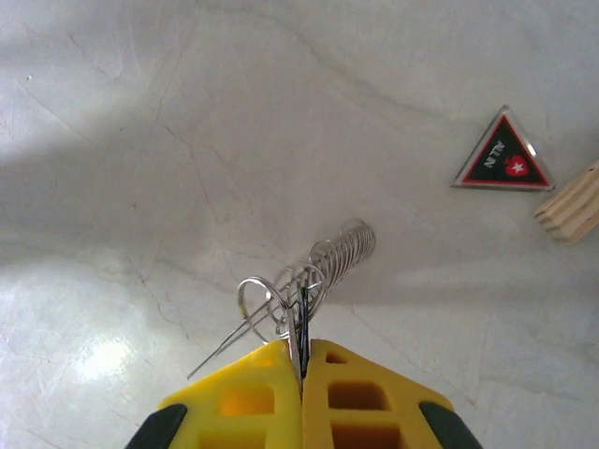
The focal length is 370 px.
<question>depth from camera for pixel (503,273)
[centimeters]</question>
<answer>24.9 cm</answer>
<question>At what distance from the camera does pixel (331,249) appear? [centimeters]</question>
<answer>25.1 cm</answer>
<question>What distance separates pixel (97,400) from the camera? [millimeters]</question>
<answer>251 mm</answer>
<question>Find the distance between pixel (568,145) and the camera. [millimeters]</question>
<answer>258 mm</answer>
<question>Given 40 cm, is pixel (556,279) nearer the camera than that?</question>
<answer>yes</answer>
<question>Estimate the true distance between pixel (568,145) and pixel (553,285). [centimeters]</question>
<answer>10.0 cm</answer>
